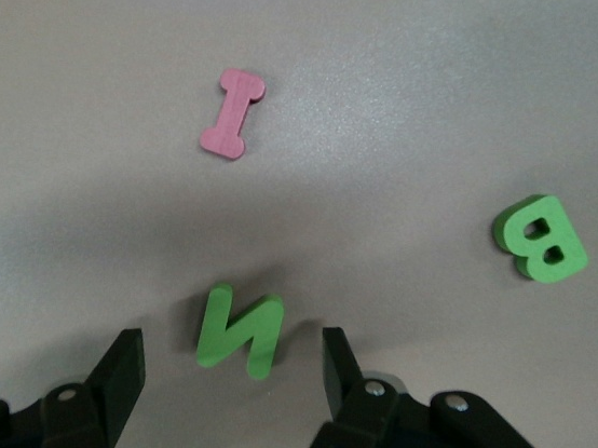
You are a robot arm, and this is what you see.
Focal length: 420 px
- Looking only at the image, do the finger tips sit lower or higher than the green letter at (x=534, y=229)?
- Lower.
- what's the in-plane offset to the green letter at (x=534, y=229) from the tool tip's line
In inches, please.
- 4.6in to the right, 1.8in up.
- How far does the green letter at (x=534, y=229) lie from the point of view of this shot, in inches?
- 6.3in.
